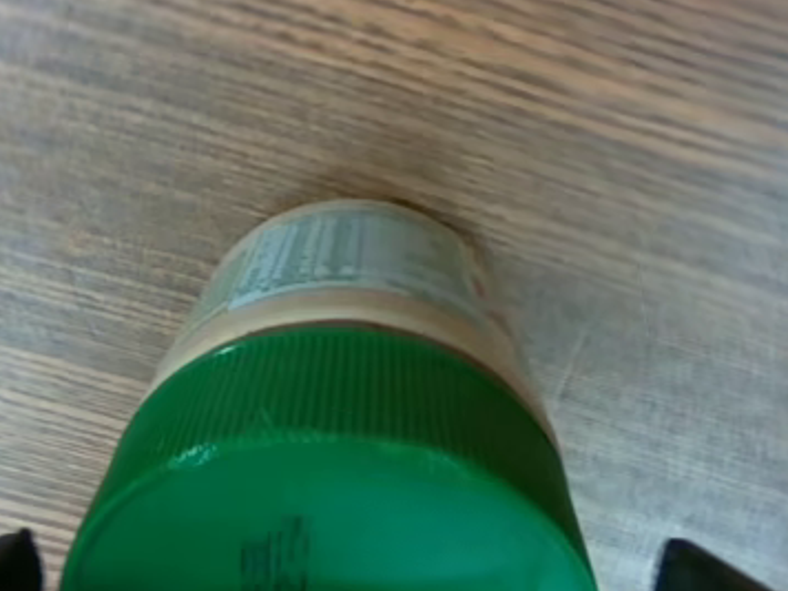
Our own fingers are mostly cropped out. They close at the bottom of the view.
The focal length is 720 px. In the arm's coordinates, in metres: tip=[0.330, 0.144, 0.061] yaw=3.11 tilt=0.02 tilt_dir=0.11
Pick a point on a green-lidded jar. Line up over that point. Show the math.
Green-lidded jar: pixel (335, 463)
Where the gripper would land: (343, 571)
Error right in the picture ≈ -0.001 m
Error up in the picture ≈ 0.024 m
Picture right, in the arm's axes = (cos(yaw), sin(yaw)) = (cos(3.11), sin(3.11)) = (-1.000, 0.032)
Picture up, in the arm's axes = (-sin(yaw), cos(yaw)) = (-0.032, -1.000)
Move = error right · picture right + error up · picture up = -0.001 · (-1.000, 0.032) + 0.024 · (-0.032, -1.000) = (0.000, -0.024) m
Target = tip + move = (0.330, 0.144) + (0.000, -0.024) = (0.330, 0.120) m
Distance to move = √(0.000² + (-0.024)²) = 0.024 m
Already lined up (within 0.02 m)? 0.024 ≥ 0.02, so no
